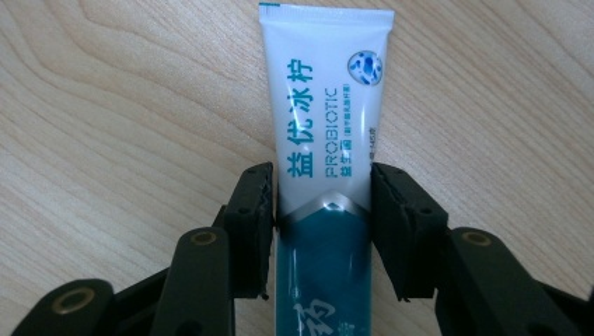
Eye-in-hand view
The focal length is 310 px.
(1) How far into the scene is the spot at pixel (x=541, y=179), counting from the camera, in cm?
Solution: approx. 11.3 cm
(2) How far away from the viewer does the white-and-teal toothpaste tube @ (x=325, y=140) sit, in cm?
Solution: approx. 8.3 cm
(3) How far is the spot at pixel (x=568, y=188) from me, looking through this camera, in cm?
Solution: approx. 11.3 cm
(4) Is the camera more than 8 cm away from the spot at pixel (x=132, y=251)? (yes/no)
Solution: yes
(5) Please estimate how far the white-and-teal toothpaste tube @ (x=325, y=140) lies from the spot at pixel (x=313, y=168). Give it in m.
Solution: approx. 0.008 m
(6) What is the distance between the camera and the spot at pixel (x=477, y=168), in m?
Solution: approx. 0.113 m
